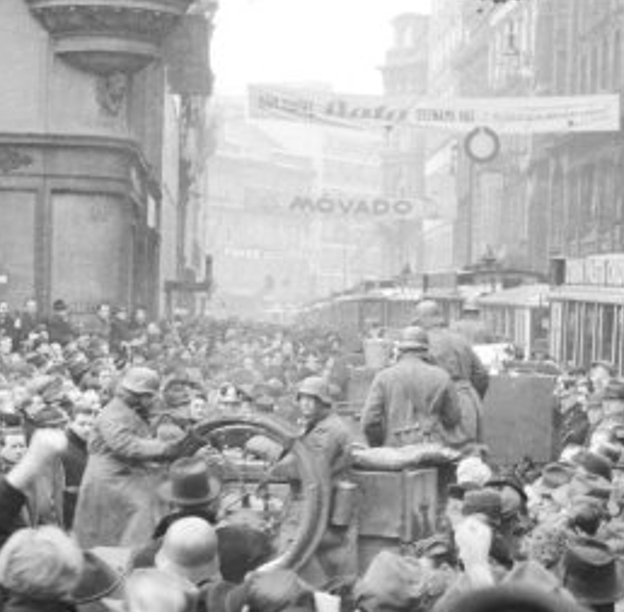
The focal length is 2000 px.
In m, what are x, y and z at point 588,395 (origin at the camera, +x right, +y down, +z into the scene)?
(3.09, 1.00, 22.49)

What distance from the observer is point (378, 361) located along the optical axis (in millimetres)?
24766

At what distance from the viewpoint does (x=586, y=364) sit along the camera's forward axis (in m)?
32.2

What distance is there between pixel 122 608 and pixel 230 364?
22.1m

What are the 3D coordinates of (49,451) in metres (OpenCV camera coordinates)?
(-0.95, 0.53, 7.23)

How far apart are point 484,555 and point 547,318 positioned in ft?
102

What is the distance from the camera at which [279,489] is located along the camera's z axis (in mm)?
12483

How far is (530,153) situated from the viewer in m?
77.7

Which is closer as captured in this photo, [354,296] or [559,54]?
[354,296]

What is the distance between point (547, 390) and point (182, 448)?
292 inches

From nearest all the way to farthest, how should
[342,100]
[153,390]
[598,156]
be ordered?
1. [153,390]
2. [342,100]
3. [598,156]

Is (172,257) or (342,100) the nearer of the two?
(342,100)

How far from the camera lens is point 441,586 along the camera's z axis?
736 cm

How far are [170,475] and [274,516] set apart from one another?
173cm

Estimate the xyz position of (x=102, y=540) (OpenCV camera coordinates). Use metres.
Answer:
(-1.13, 1.27, 10.73)

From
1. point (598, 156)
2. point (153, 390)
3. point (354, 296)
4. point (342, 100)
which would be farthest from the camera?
point (598, 156)

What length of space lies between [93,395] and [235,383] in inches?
143

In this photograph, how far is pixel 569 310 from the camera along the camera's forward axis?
34505 mm

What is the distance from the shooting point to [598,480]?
444 inches

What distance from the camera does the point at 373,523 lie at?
38.9 feet

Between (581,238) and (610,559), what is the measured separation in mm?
61700

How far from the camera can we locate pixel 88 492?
10733 mm
